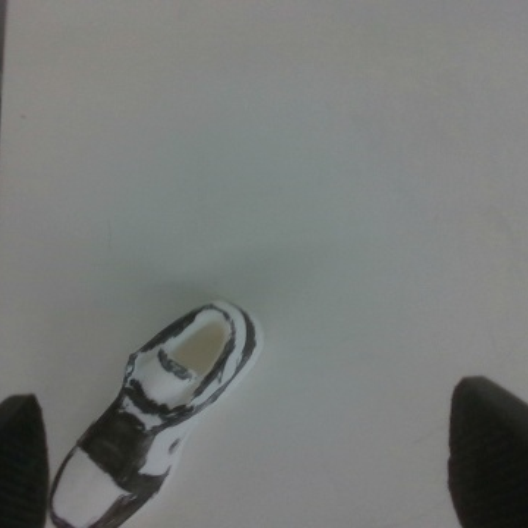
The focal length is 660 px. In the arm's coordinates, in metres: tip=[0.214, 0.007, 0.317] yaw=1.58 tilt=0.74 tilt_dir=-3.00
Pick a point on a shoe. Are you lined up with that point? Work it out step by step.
Shoe: pixel (154, 418)
Where the gripper would land, going straight down: (312, 482)
Offset right in the image ≈ -0.077 m
Offset up in the image ≈ 0.033 m
Image right, in the arm's axes = (cos(yaw), sin(yaw)) = (cos(1.58), sin(1.58)) = (-0.009, 1.000)
Image up, in the arm's axes = (-sin(yaw), cos(yaw)) = (-1.000, -0.009)
Move = offset right × image right + offset up × image up = -0.077 × (-0.009, 1.000) + 0.033 × (-1.000, -0.009) = (-0.032, -0.077) m
Goal = tip + move = (0.214, 0.007) + (-0.032, -0.077) = (0.182, -0.070) m
Length of the move = √((-0.032)² + (-0.077)²) = 0.083 m
Lined up (within 0.02 m)? 0.083 ≥ 0.02, so no
